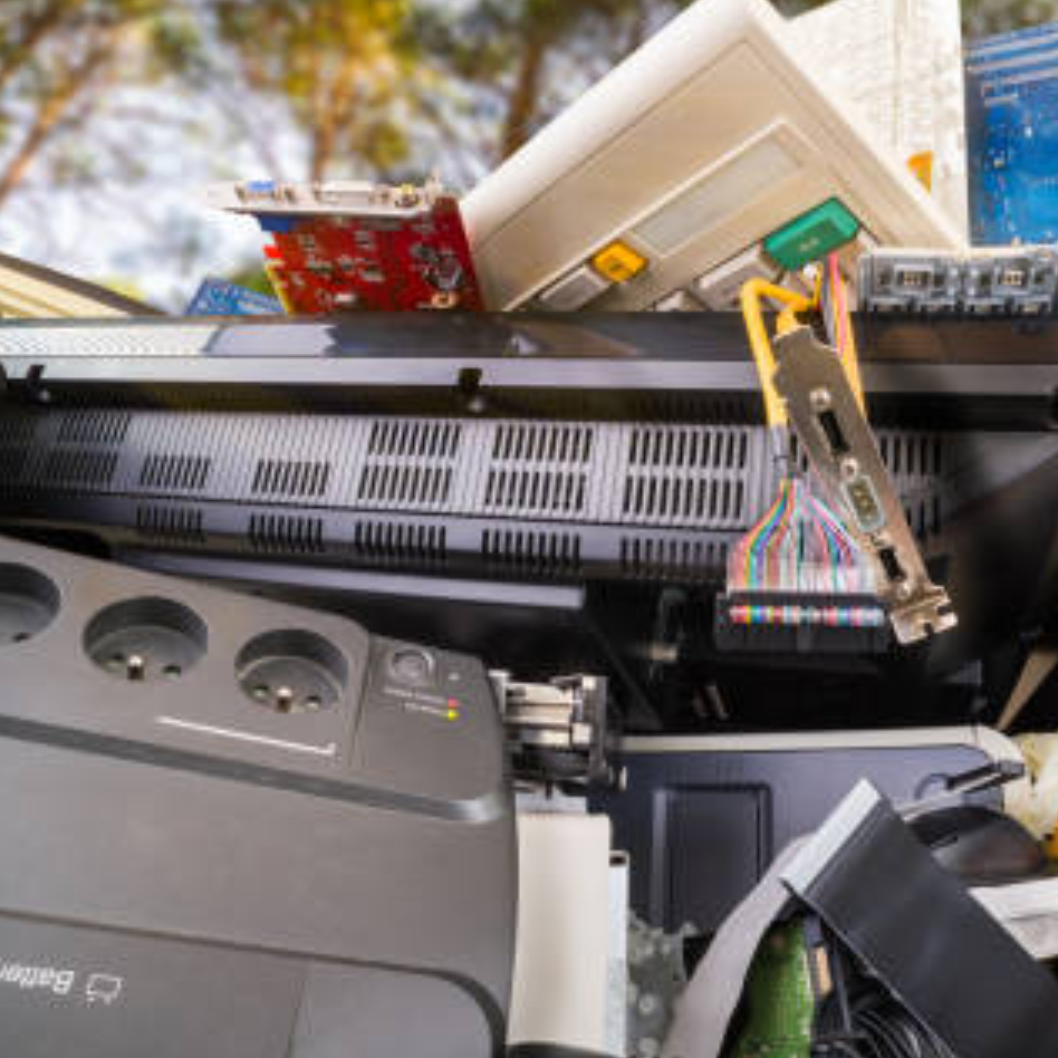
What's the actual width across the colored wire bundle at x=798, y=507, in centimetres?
roughly 4.3 centimetres
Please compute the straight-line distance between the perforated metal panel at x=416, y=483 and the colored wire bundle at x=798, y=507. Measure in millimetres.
roughly 190 millimetres
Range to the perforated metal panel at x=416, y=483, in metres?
roughly 0.547 metres
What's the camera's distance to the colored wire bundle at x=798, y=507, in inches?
roughly 18.5 inches
